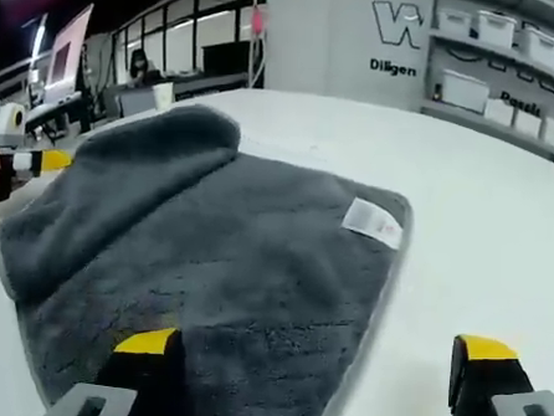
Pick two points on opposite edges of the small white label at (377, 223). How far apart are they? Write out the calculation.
True size: about 5.0 cm
Edge pixels: (348, 211), (401, 234)
Size in pixels = sqrt((401 - 348)^2 + (234 - 211)^2) = 58 px
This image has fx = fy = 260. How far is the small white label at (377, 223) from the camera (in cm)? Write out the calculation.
Distance = focal length * true size / size in pixels = 260 * 5.0 / 58 = 22.4 cm
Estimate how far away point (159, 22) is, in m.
3.510
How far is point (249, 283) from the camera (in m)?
0.160
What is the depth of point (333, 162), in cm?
35.1
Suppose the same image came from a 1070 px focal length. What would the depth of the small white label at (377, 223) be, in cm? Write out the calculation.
Distance = focal length * true size / size in pixels = 1070 * 5.0 / 58 = 92.2 cm
